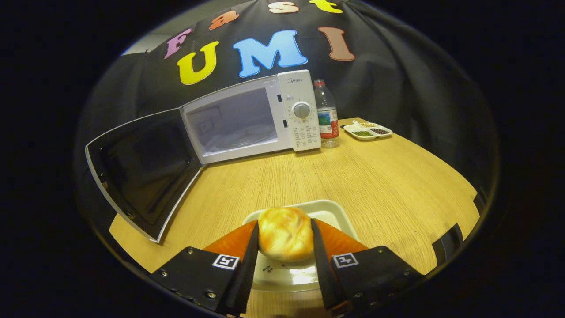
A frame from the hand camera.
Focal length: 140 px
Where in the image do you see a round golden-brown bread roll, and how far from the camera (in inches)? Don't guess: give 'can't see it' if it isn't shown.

<285, 233>, 4.4 in

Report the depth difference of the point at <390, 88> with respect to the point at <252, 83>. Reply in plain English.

The point at <390, 88> is farther from the camera than the point at <252, 83> by 8.4 in.

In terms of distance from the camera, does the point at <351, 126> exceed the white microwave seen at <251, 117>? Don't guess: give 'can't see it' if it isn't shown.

Yes

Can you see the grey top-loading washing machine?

No

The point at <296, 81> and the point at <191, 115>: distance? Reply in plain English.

The segment joining the point at <296, 81> and the point at <191, 115> has a length of 12.6 in.

